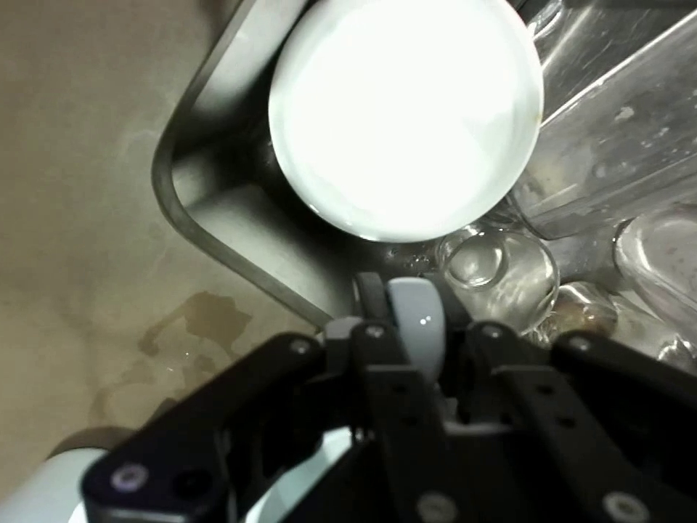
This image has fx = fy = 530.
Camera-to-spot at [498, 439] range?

approx. 9.7 centimeters

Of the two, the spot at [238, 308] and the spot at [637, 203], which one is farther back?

the spot at [637, 203]

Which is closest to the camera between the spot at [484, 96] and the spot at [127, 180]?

the spot at [127, 180]

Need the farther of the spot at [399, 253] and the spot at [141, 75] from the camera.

the spot at [399, 253]

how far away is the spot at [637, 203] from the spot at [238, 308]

approx. 23.5 centimeters

